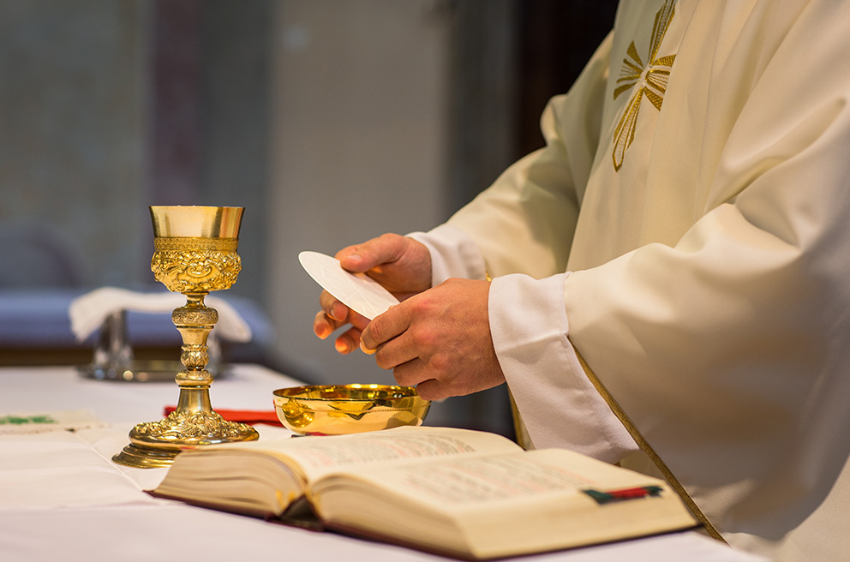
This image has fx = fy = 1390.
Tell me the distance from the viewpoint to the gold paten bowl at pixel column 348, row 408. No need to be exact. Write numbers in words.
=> One hundred fifteen centimetres
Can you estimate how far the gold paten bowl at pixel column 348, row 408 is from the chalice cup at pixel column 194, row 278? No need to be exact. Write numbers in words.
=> Seventeen centimetres
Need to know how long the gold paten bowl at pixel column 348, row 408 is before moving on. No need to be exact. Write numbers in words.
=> Thirteen centimetres
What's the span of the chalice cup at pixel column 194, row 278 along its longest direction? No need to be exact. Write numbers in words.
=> Twenty-one centimetres
